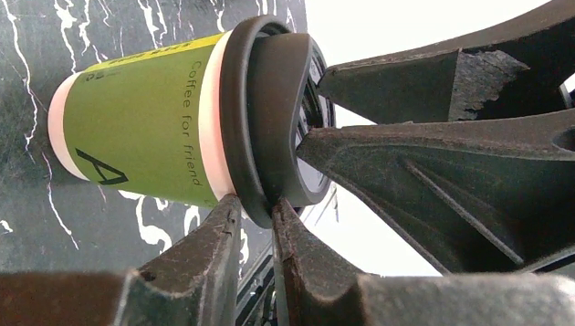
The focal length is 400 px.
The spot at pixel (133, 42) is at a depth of 23.4 cm.
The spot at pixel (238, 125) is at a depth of 13.2 cm.
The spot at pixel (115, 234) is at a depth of 22.5 cm.
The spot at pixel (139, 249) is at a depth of 24.4 cm.
